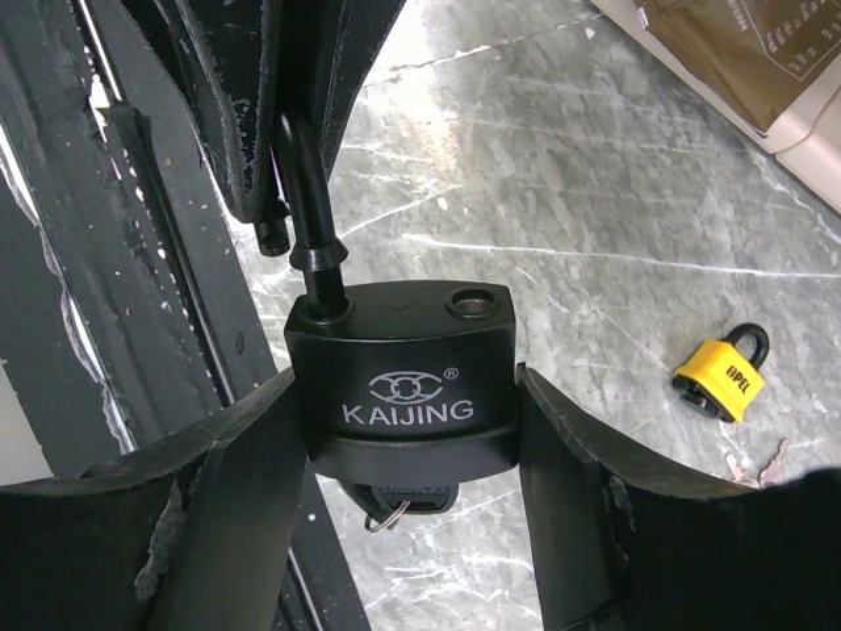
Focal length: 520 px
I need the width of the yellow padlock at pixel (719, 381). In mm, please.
47

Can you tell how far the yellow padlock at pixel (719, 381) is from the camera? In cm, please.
33

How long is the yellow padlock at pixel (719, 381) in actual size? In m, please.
0.07

